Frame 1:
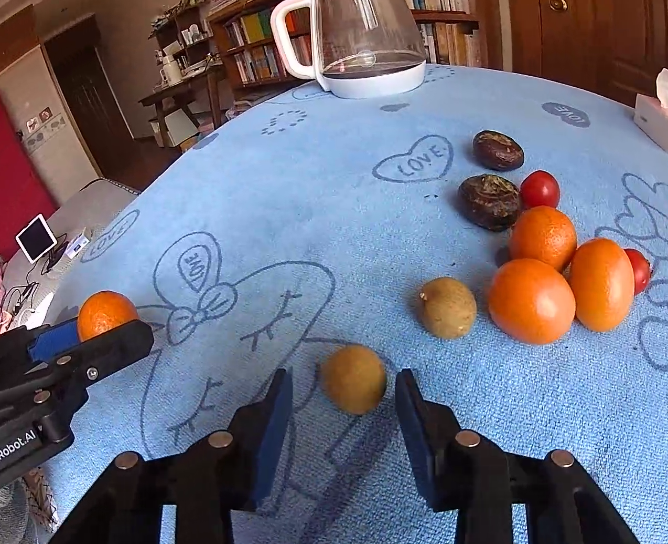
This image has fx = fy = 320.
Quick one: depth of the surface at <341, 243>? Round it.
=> 0.20 m
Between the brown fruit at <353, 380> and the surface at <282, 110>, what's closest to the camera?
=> the brown fruit at <353, 380>
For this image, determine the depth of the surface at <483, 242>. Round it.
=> 0.18 m
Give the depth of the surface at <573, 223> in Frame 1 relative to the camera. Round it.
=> 0.17 m
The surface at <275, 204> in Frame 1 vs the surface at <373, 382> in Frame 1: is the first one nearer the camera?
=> no
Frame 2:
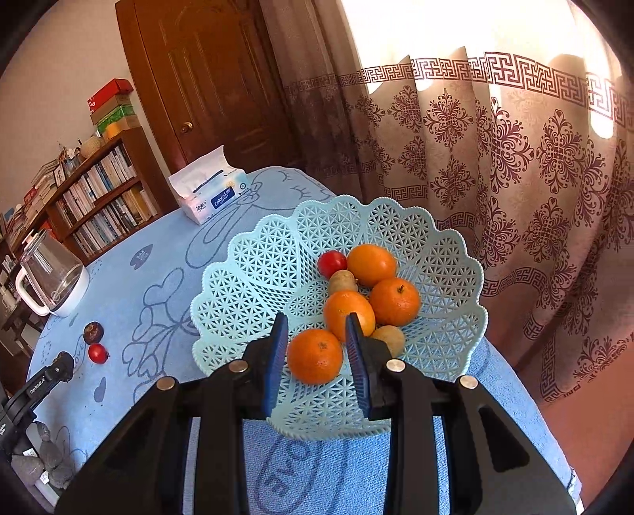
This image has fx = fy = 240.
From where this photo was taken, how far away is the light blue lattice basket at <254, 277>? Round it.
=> 0.22 m
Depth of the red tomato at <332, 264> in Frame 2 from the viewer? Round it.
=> 0.22 m
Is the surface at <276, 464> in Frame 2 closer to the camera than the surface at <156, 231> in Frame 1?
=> yes
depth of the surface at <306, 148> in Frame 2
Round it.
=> 1.04 m
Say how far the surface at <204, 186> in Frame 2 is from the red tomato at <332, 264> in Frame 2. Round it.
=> 0.32 m
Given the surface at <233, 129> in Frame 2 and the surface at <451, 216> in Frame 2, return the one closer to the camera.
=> the surface at <451, 216> in Frame 2
